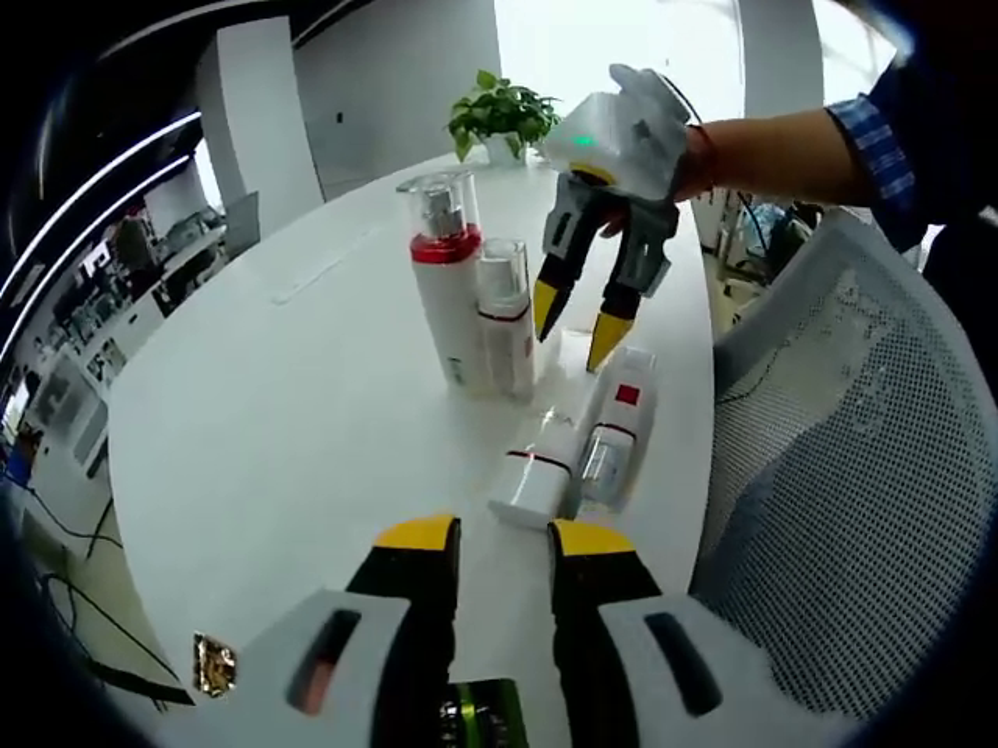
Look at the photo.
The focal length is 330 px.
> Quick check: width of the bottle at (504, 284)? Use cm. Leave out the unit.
3.1
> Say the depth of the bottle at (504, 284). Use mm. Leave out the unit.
182
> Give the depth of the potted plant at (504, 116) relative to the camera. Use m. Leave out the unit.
0.805
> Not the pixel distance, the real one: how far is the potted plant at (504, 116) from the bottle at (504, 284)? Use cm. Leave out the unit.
98.8
